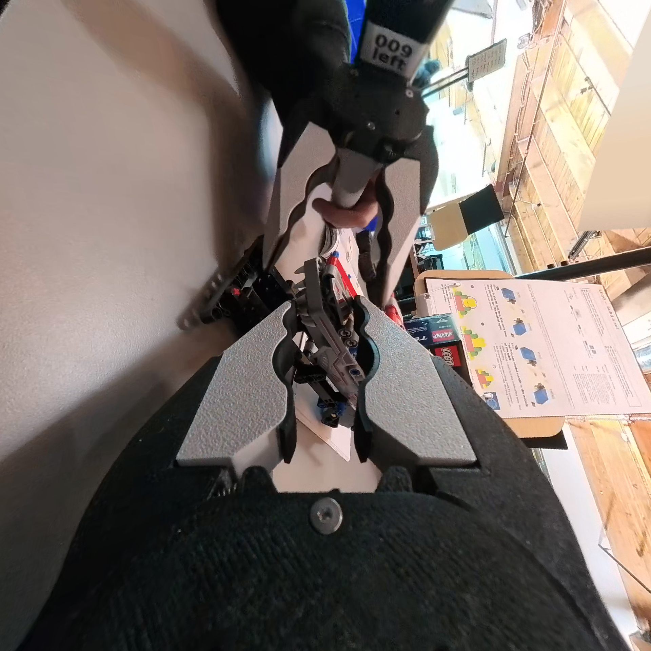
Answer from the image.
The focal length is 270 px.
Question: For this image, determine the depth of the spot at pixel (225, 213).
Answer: Maybe 18.0 centimetres.

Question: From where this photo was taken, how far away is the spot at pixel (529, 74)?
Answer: I'd estimate 456.9 centimetres.

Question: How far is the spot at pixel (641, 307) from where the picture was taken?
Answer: 291.2 centimetres.

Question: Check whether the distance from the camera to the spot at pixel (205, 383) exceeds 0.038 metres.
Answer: Yes.

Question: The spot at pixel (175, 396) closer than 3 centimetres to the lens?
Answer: No.

